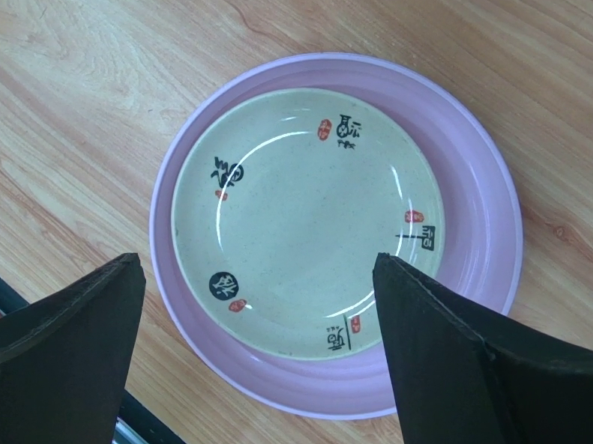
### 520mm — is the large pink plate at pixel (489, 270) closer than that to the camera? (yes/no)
Yes.

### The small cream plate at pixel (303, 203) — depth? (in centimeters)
Roughly 28.0cm.

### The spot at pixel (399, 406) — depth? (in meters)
It's about 0.127m away.

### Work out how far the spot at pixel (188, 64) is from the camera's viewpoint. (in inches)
Maybe 11.3in.

